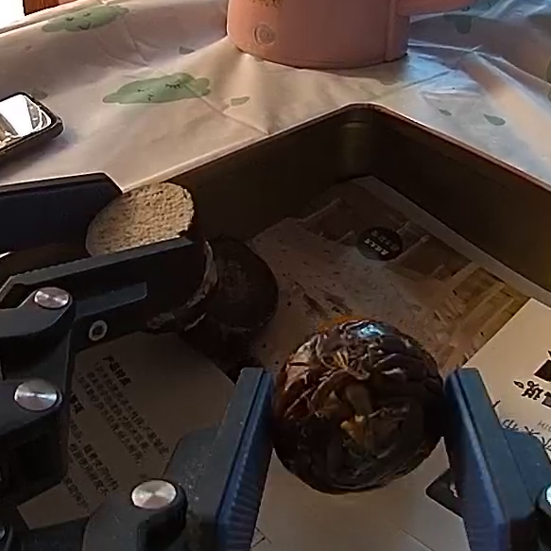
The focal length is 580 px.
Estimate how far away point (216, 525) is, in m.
0.072
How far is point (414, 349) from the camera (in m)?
0.107
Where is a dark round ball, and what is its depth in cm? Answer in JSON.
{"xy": [355, 405], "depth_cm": 9.9}
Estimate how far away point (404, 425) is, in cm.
10.0
